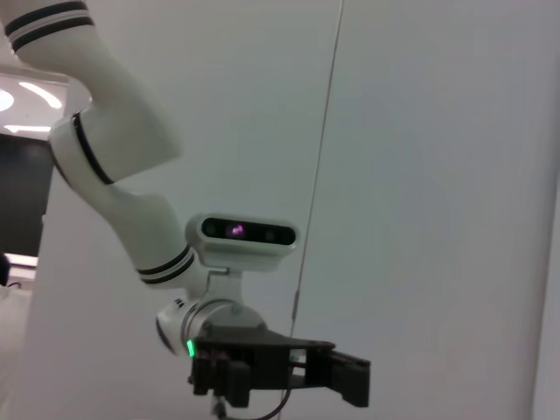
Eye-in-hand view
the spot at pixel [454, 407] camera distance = 807 mm
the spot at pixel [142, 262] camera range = 527 mm
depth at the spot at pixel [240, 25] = 776 mm
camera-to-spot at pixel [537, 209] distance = 823 mm
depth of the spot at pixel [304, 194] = 785 mm
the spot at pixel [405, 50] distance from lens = 798 mm
